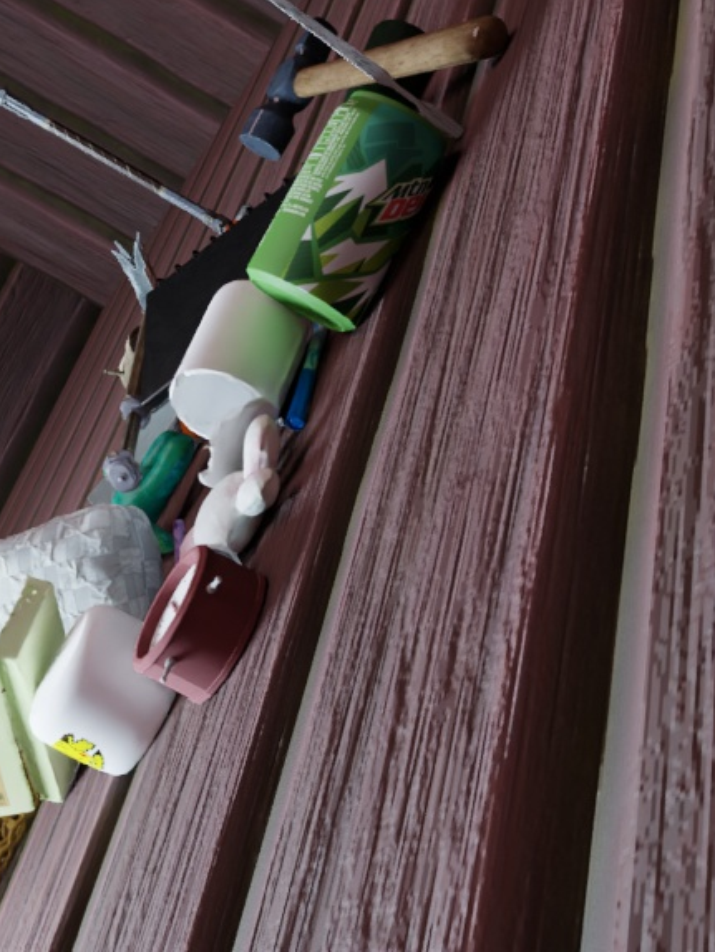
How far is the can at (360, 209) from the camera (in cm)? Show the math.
Edges: (411, 108), (295, 311)
True size across the view: about 15.5 cm
Size in the image = sqrt((411 - 295)^2 + (311 - 108)^2) = 234 px
Focal length: about 1520 px
Distance from the camera = focal length * true size / size in the image = 1520 * 15.5 / 234 = 100.7 cm
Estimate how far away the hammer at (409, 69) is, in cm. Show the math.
Edges: (240, 141), (508, 26)
True size across the view: about 22.6 cm
Size in the image = sqrt((508 - 240)^2 + (141 - 26)^2) = 292 px
Distance from the camera = focal length * true size / size in the image = 1520 * 22.6 / 292 = 117.6 cm
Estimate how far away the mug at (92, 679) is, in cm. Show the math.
Edges: (143, 620), (64, 754)
True size across the view: about 9.9 cm
Size in the image = sqrt((143 - 64)^2 + (754 - 620)^2) = 156 px
Distance from the camera = focal length * true size / size in the image = 1520 * 9.9 / 156 = 96.5 cm
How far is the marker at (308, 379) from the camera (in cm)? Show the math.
Edges: (320, 327), (294, 432)
True size across the view: about 7.5 cm
Size in the image = sqrt((320 - 294)^2 + (432 - 327)^2) = 108 px
Distance from the camera = focal length * true size / size in the image = 1520 * 7.5 / 108 = 105.6 cm
